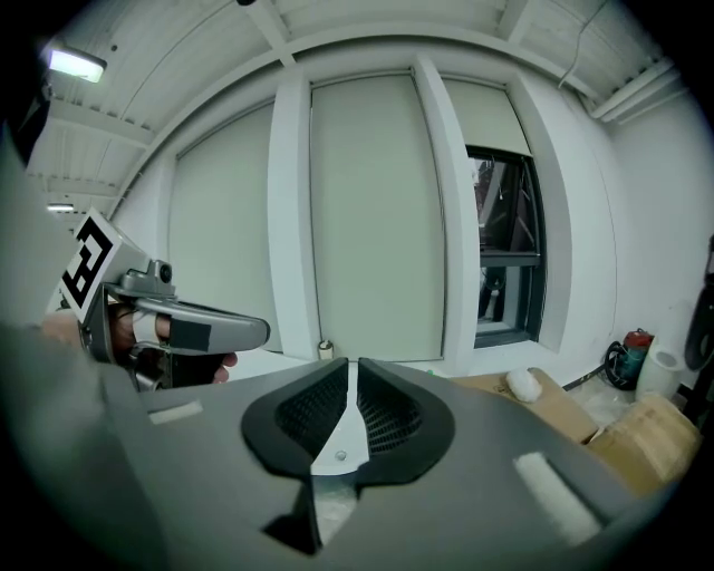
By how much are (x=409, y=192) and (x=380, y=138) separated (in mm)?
415

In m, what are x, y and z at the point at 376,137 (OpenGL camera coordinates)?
(0.130, 0.910, -0.884)

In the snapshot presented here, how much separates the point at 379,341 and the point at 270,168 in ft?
4.229

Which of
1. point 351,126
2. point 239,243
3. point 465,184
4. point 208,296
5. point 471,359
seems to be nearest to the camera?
point 465,184

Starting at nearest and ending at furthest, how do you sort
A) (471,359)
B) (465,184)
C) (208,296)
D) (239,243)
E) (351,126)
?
(465,184) → (471,359) → (351,126) → (239,243) → (208,296)

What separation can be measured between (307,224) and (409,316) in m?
0.826

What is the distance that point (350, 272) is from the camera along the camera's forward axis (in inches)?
39.38

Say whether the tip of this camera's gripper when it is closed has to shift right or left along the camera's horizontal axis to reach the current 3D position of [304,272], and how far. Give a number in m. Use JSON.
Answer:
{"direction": "left", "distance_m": 0.288}

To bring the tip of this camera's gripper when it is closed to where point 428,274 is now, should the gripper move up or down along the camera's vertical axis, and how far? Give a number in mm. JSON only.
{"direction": "up", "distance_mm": 85}

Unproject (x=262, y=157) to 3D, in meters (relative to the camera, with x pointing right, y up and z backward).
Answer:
(-0.710, 0.933, -1.020)

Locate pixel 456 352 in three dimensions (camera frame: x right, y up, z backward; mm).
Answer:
(548, -397, -799)

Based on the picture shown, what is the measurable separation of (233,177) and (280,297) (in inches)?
43.35

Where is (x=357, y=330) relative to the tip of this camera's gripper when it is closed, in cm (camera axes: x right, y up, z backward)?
(1.6, -26.4, -92.9)

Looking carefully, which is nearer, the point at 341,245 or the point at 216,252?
the point at 341,245

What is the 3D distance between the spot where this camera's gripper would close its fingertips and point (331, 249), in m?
0.937

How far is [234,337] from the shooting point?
4.22 inches

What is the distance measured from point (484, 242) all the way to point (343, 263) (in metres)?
1.021

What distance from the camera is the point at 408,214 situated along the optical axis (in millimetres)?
914

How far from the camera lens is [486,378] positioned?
2.004ft

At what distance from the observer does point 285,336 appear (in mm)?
988

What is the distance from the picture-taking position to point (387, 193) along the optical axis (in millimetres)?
917

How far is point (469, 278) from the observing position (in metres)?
0.737

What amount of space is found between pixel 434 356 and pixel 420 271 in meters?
0.564

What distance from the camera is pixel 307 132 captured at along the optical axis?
2.976 feet

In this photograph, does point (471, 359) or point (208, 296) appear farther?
point (208, 296)

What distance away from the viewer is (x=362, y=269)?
0.988 m

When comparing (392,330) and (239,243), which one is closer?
(392,330)
